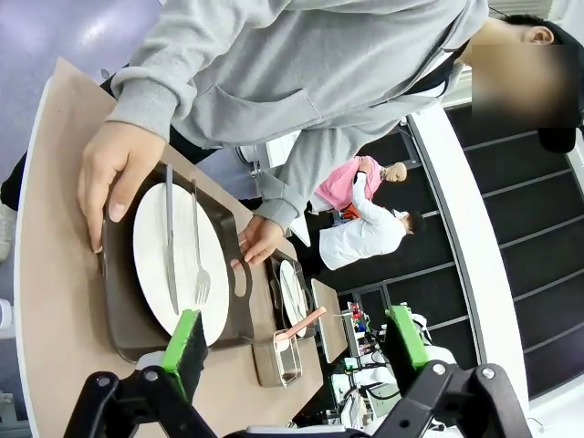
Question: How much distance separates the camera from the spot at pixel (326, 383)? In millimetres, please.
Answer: 2032

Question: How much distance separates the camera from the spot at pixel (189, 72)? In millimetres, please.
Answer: 334

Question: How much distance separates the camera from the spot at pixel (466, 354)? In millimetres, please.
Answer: 3885

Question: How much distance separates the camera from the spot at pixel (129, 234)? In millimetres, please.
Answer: 399

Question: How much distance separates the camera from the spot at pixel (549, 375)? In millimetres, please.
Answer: 3154

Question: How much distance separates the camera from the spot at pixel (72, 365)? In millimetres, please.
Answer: 250

